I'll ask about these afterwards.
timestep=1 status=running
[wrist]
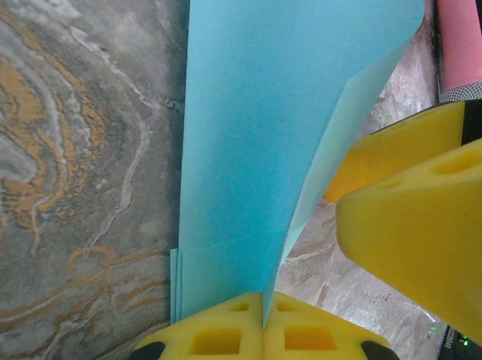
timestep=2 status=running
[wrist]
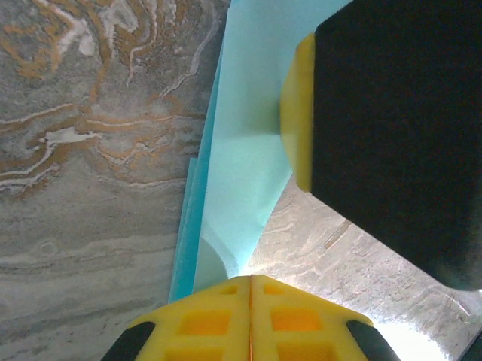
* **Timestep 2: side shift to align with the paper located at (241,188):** 0.3cm left
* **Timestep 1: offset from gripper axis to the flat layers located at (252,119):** 0.3cm left and 5.0cm up
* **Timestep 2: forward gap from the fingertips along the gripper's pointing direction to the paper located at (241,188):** 2.0cm
